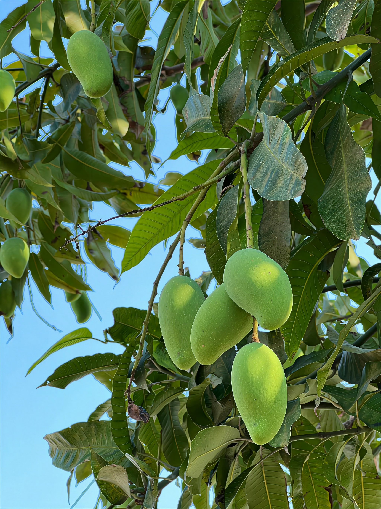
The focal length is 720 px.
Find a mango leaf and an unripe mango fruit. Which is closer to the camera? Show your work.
Mango leaf: at (344, 181), depth ≈ 100.9 cm
Unripe mango fruit: at (259, 391), depth ≈ 74.5 cm
Comparison: 74.5 < 100.9
Closer: unripe mango fruit
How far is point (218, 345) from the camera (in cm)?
80.1
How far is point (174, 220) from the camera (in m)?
1.126
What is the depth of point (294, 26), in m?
1.246
